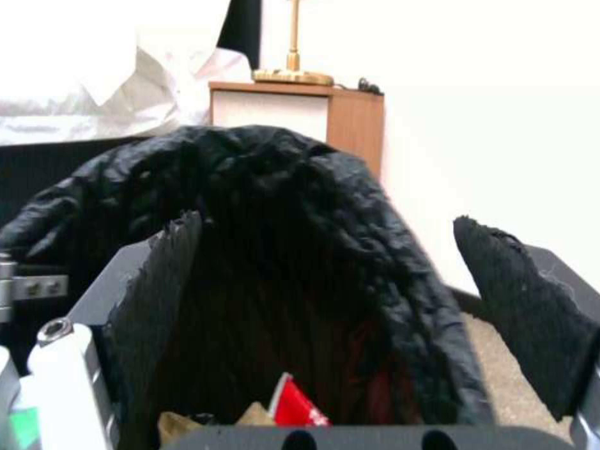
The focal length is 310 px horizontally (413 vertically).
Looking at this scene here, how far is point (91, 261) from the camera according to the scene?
21.5 centimetres

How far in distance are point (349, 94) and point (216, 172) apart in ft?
1.847

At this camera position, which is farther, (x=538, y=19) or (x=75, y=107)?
(x=538, y=19)

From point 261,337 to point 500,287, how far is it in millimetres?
248

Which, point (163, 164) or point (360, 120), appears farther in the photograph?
point (360, 120)

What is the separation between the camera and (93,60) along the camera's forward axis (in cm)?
62.0

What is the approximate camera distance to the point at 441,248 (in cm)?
89.6

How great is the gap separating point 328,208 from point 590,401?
0.155 metres

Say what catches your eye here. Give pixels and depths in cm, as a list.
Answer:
- bag (271, 204): 24.6 cm

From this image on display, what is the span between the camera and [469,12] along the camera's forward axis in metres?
0.785

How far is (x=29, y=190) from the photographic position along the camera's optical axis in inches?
25.00

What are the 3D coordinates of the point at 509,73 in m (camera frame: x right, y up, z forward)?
(0.517, 0.281, 0.755)

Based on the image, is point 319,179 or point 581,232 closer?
point 319,179

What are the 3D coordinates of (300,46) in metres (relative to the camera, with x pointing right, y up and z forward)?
(-0.001, 0.463, 1.070)

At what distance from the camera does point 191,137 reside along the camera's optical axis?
22.4cm

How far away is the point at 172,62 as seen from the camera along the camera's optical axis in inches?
28.92

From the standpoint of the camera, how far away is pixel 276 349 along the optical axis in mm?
314

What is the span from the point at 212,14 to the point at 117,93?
1.487ft
